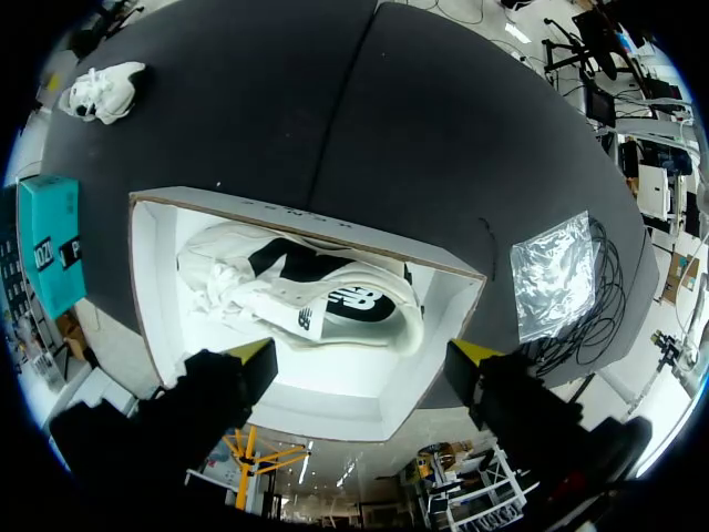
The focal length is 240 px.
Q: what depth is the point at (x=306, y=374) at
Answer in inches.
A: 13.4 in
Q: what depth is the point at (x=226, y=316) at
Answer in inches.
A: 7.9 in
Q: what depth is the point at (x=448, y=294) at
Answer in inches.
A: 10.3 in
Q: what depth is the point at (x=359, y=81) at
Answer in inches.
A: 8.8 in
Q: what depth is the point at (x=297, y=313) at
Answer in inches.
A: 7.5 in
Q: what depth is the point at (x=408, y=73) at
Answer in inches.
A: 8.8 in
